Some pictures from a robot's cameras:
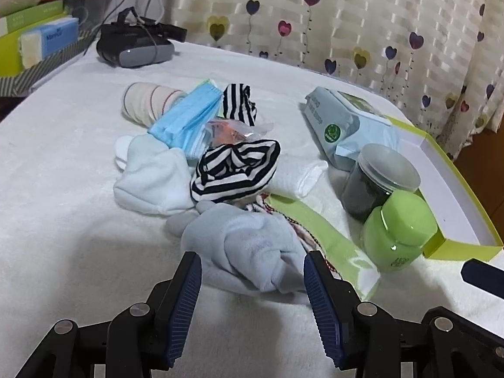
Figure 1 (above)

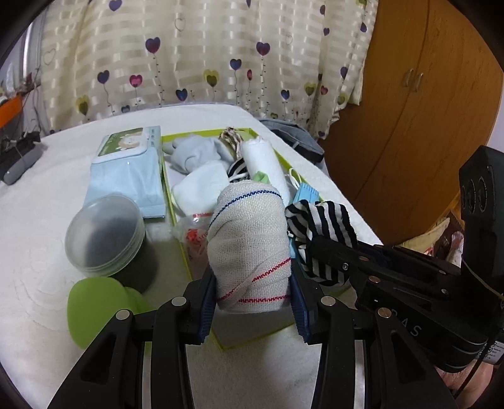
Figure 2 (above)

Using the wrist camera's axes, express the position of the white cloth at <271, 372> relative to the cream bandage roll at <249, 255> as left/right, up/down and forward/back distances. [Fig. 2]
0.7 in right, 4.0 in down, 0.8 in forward.
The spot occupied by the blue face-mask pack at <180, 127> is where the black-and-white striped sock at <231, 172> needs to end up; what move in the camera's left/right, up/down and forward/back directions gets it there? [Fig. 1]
1.9 in left, 1.7 in up, 1.8 in forward.
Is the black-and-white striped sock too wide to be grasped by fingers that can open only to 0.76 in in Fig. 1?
Yes.
